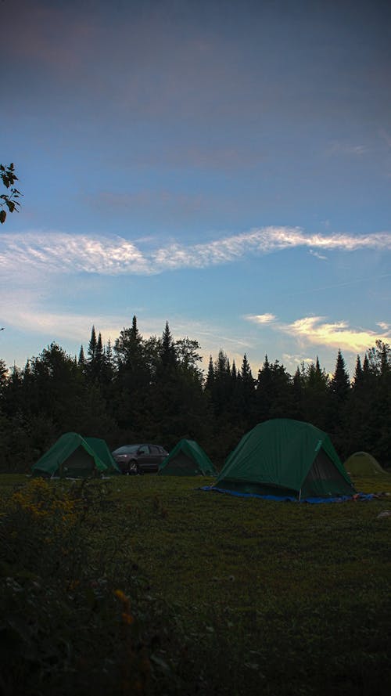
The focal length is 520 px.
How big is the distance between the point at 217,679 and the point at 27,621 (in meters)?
1.29

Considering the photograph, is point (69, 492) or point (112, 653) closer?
point (112, 653)

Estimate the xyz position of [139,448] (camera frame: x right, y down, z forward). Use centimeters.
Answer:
(-253, 453, 2362)

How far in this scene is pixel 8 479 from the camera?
61.3 feet

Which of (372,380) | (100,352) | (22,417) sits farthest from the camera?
(100,352)

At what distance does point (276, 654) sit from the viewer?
373 centimetres

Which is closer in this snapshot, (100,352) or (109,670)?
(109,670)

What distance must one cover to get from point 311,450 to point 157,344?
48.0 m

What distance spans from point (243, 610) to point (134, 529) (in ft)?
13.1

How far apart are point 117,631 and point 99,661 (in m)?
0.40

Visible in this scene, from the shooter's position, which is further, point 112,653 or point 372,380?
point 372,380

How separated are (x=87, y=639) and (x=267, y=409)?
2078 inches

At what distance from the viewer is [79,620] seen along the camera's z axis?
9.00 feet

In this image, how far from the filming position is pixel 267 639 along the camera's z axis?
405 cm

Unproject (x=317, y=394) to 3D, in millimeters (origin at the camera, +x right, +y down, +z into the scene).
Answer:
(13487, 5085, 57469)

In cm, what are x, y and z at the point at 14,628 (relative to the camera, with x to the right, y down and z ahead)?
(-82, 127, 236)

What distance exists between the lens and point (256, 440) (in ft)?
46.4

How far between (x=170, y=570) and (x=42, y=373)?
115 feet

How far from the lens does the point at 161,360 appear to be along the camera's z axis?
55.8m

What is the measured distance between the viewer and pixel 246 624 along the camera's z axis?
438 centimetres

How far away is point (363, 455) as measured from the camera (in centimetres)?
2536

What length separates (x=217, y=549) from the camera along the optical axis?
7.30 metres

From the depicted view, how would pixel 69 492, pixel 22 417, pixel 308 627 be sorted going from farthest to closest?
pixel 22 417
pixel 69 492
pixel 308 627
